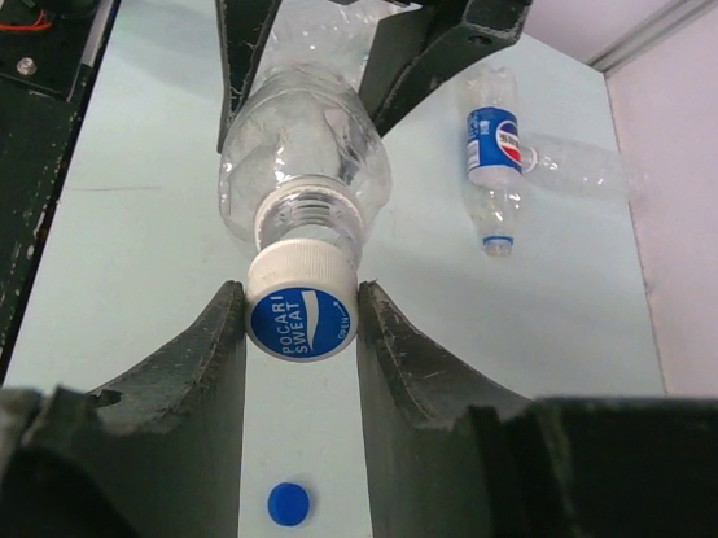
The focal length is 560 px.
<question>Using screen coordinates where y increases downward, is the dy needed to move a cursor from the blue cap located at <287, 504> to the white cap located at <302, 275> positive or negative?</question>
<answer>negative</answer>
<question>To drag a selection box from the center of the bottle located at <306, 174> to the center of the white cap located at <302, 275> in top-origin pixel coordinates, would the y displacement be positive or negative?</question>
<answer>positive</answer>
